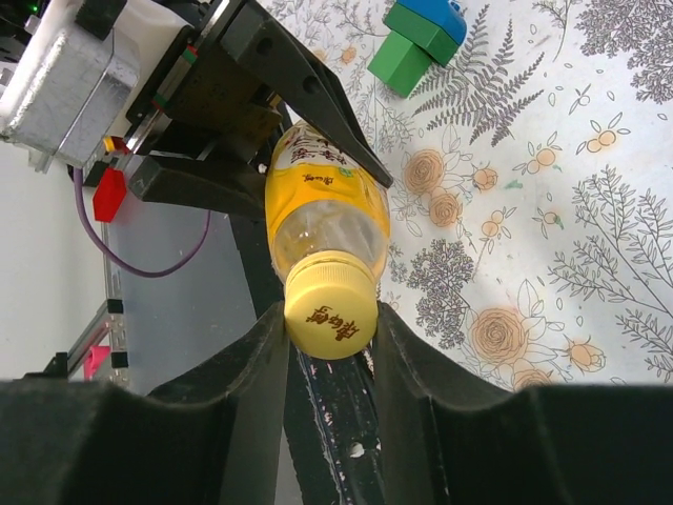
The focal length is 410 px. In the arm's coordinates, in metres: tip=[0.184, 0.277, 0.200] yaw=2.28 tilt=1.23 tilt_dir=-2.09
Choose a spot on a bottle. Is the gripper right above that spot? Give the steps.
Bottle: pixel (328, 220)
Going straight down, the gripper lands at: (519, 329)
Offset right in the picture ≈ -0.004 m
Offset up in the picture ≈ 0.035 m
Picture right, in the arm's axes = (cos(yaw), sin(yaw)) = (cos(2.28), sin(2.28)) = (-0.651, 0.759)
Picture up, in the arm's axes = (-sin(yaw), cos(yaw)) = (-0.759, -0.651)
Move = offset right × picture right + offset up × picture up = -0.004 × (-0.651, 0.759) + 0.035 × (-0.759, -0.651) = (-0.024, -0.026) m
New position = tip + move = (0.184, 0.277) + (-0.024, -0.026) = (0.160, 0.251) m
Distance to move = √((-0.024)² + (-0.026)²) = 0.035 m
Lined up (within 0.02 m)? 0.035 ≥ 0.02, so no
